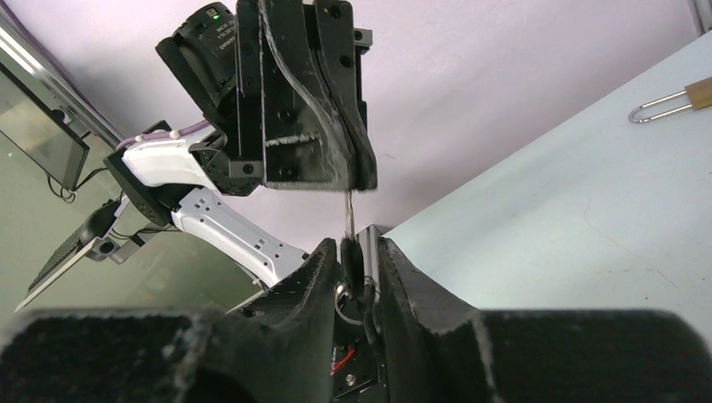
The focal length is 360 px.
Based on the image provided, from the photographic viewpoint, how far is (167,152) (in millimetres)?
388

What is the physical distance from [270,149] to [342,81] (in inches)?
2.07

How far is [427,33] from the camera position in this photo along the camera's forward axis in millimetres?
661

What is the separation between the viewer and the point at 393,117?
730mm

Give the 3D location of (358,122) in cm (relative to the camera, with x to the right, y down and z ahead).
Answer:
(0.0, -3.3, 15.0)

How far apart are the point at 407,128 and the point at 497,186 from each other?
21.7 centimetres

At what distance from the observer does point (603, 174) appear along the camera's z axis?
0.502 m

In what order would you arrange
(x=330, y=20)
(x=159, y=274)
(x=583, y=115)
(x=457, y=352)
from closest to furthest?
(x=457, y=352) < (x=330, y=20) < (x=583, y=115) < (x=159, y=274)

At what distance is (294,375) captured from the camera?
0.059 metres

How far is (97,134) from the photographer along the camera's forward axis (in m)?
0.725

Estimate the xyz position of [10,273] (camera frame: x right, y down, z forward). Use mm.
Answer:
(-981, 198, 1008)

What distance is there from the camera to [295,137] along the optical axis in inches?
7.22

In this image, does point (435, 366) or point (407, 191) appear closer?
point (435, 366)

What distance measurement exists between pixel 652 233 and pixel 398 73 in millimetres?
482

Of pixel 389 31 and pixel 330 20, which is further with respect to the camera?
pixel 389 31

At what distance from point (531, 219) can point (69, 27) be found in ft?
2.843

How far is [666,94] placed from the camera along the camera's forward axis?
544 millimetres
